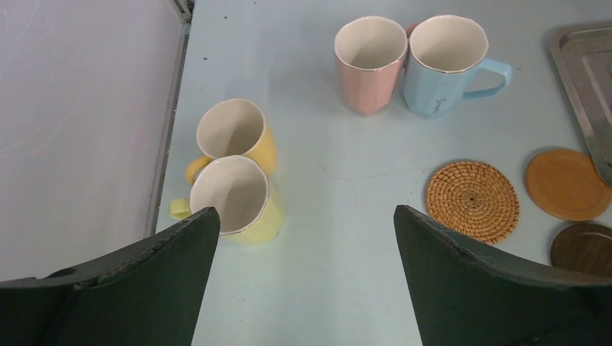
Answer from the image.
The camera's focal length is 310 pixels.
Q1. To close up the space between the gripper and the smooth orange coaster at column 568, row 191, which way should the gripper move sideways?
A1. Right.

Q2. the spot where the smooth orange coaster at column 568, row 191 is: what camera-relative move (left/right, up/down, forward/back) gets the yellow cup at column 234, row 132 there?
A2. Right by 15.9 inches / down by 2.9 inches / back by 1.0 inches.

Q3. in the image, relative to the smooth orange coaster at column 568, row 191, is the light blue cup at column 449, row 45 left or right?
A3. Left.

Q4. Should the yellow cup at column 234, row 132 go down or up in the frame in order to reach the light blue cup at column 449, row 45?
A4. Up.

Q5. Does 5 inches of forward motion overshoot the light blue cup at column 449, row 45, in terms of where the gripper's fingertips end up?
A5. No.

